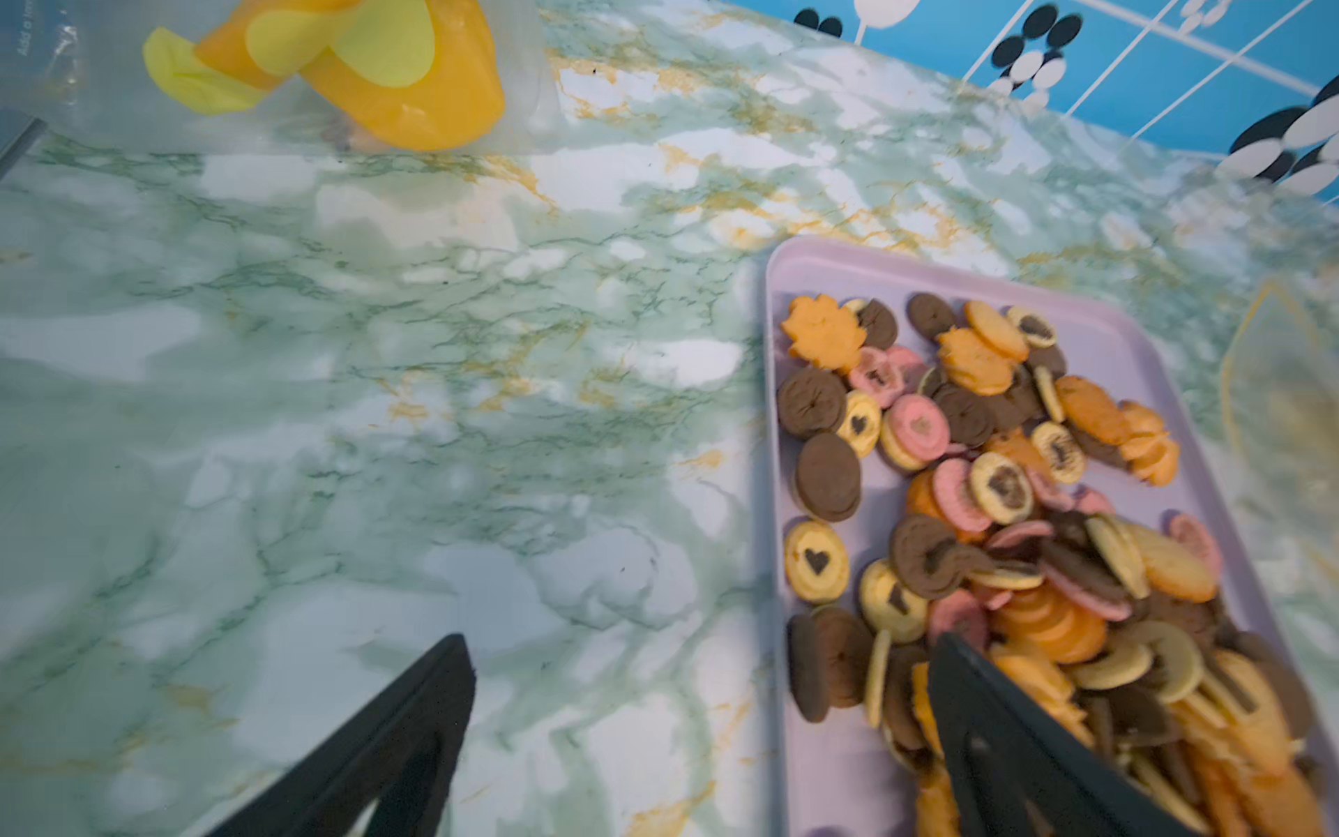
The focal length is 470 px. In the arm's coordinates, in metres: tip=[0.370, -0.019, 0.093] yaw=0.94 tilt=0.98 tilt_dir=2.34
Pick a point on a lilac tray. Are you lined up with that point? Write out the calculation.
Lilac tray: pixel (848, 789)
Where the gripper would land if lowered vertically: (630, 661)
Gap right in the image ~ 0.081 m
Gap up in the image ~ -0.039 m
Image right, in the arm's axes = (cos(yaw), sin(yaw)) = (cos(0.94), sin(0.94)) = (0.590, 0.808)
Image up, in the arm's axes = (-sin(yaw), cos(yaw)) = (-0.808, 0.590)
Move = gap right * image right + gap up * image up = 0.081 * (0.590, 0.808) + (-0.039) * (-0.808, 0.590) = (0.079, 0.042) m
Target = tip + move = (0.370, -0.019) + (0.079, 0.042) = (0.449, 0.023) m
Distance to move = sqrt(0.079**2 + 0.042**2) = 0.089 m
Lined up (within 0.02 m)? 0.089 >= 0.02, so no
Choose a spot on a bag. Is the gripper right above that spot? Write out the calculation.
Bag: pixel (169, 77)
Where the gripper would land if lowered vertically: (630, 661)
Gap right in the image ~ -0.172 m
Gap up in the image ~ 0.159 m
Image right, in the arm's axes = (cos(yaw), sin(yaw)) = (cos(0.94), sin(0.94)) = (0.590, 0.808)
Image up, in the arm's axes = (-sin(yaw), cos(yaw)) = (-0.808, 0.590)
Move = gap right * image right + gap up * image up = -0.172 * (0.590, 0.808) + 0.159 * (-0.808, 0.590) = (-0.230, -0.045) m
Target = tip + move = (0.370, -0.019) + (-0.230, -0.045) = (0.140, -0.064) m
Distance to move = sqrt((-0.230)**2 + (-0.045)**2) = 0.234 m
Lined up (within 0.02 m)? 0.234 >= 0.02, so no
